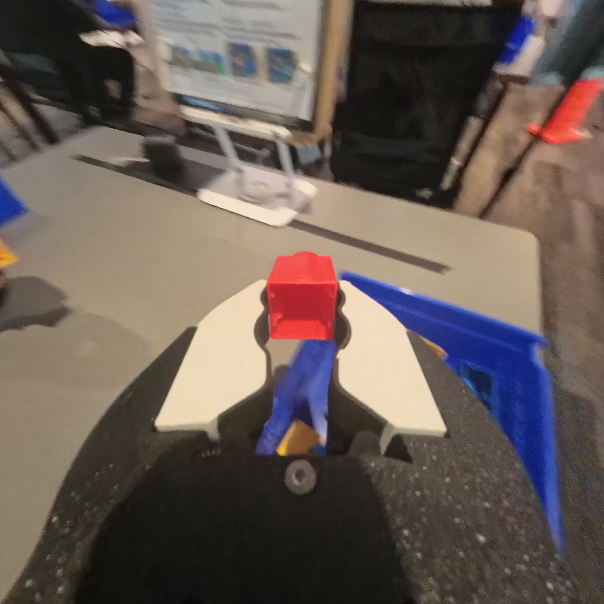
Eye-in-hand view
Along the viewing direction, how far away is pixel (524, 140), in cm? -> About 222.4 centimetres
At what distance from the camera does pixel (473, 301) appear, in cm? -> About 39.7 centimetres
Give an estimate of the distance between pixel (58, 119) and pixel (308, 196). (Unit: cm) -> About 388.5 centimetres
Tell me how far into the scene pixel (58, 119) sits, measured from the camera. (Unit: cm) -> About 276.5 centimetres
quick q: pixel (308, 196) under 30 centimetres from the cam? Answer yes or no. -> No
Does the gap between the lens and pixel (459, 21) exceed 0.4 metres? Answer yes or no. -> Yes
